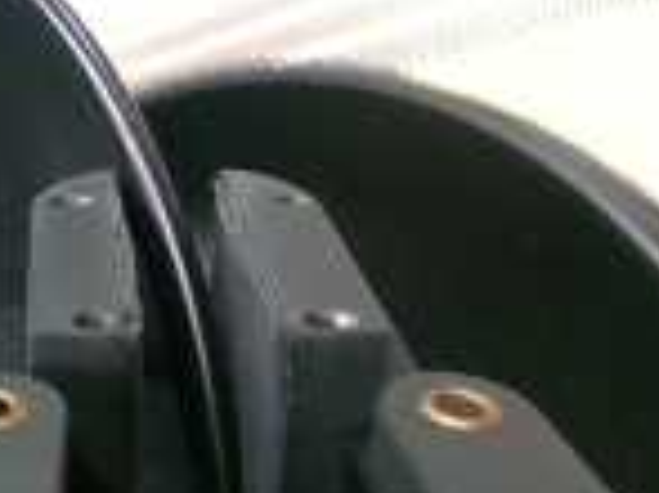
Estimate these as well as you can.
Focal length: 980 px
What's the range from the camera to point (378, 123) (mm)? Just the number.

170

Estimate how far point (168, 423) lies from point (38, 132) in the physical scene. In mm, please. Just the number.

59

Depth estimate for point (168, 423), please. In mm, please. Just the number.

97

